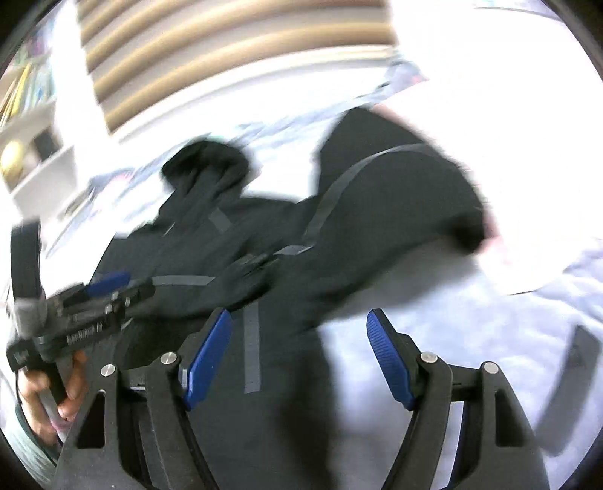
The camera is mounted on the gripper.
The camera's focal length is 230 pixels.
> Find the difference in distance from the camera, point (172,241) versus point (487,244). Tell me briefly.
6.3 inches behind.
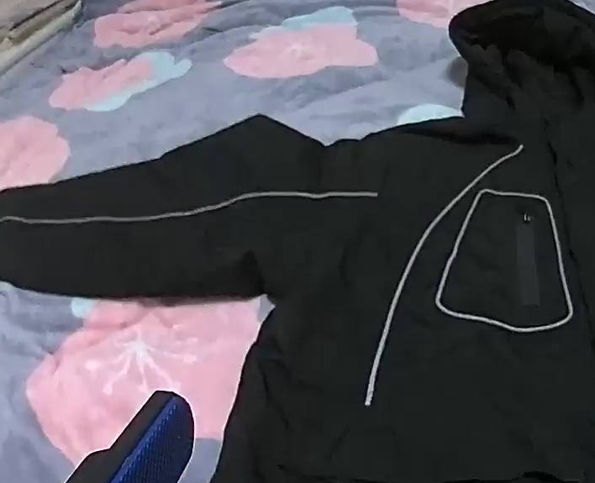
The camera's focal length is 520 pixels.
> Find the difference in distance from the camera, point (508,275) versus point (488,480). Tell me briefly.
4.9 inches behind.
